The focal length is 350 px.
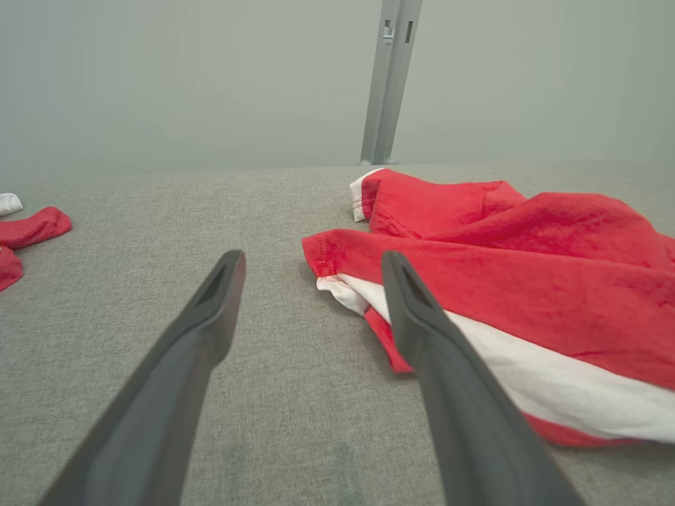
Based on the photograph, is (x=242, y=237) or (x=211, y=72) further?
(x=211, y=72)

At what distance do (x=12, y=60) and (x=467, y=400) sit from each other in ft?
2.377

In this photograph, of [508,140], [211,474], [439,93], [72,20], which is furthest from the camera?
[508,140]

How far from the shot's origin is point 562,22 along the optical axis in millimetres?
669

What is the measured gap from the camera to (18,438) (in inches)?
5.48

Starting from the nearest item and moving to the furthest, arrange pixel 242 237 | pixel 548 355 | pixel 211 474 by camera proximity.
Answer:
1. pixel 211 474
2. pixel 548 355
3. pixel 242 237

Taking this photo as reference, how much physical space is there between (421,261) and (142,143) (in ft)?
1.917

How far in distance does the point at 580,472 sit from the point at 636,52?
0.950 meters

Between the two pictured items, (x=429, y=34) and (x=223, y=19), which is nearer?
(x=223, y=19)

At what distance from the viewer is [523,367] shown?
0.172 metres

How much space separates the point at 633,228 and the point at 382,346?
0.160m

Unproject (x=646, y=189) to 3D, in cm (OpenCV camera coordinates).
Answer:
(37.4, -7.7, 43.9)

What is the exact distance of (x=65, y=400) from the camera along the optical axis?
15.5cm

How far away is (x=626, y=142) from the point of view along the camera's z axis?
35.51 inches

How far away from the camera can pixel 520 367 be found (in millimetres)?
173

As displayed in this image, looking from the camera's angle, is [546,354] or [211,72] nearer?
[546,354]

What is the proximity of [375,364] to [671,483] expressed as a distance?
14.7cm

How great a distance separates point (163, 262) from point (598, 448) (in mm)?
271

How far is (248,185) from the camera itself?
0.345 m

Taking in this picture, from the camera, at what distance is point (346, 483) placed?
0.489 ft

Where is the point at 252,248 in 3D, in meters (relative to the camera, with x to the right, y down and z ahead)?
(-0.065, -0.004, 0.256)

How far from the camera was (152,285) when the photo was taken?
216 mm

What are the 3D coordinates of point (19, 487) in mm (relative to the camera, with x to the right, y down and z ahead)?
(-132, 99, 126)
